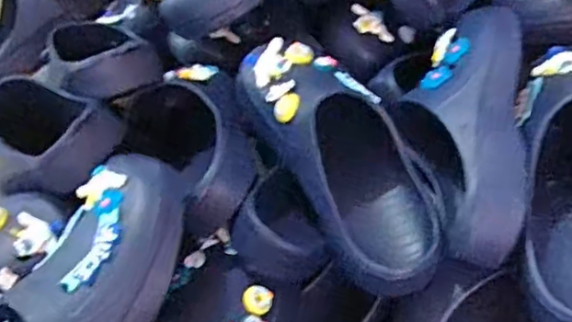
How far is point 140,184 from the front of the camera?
0.463m

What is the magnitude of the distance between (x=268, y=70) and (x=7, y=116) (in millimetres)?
271

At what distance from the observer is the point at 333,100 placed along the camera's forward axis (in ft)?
1.561

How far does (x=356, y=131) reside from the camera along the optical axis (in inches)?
19.15

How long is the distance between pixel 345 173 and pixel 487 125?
11.6 centimetres

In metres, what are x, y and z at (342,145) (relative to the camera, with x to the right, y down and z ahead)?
(0.046, -0.012, 0.485)

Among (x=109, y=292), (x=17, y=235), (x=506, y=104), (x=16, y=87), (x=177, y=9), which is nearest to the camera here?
(x=109, y=292)

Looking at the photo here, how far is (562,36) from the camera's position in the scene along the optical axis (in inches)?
22.53

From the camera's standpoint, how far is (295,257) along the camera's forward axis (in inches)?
20.43

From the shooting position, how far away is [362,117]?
19.18 inches

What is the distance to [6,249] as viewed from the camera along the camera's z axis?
0.542m

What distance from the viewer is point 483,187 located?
1.420 feet

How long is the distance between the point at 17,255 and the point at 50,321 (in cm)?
15.3

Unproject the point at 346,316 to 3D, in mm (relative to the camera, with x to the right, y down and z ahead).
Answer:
(54, 138, 535)

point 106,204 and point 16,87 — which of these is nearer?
point 106,204

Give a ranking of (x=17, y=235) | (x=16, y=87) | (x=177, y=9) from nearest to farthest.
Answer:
(x=17, y=235) → (x=16, y=87) → (x=177, y=9)

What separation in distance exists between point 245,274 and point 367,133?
0.534 ft

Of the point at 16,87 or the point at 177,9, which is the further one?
the point at 177,9

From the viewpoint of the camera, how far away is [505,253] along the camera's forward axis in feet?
1.410

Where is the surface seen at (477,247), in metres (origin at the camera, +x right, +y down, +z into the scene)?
(0.137, 0.062, 0.430)
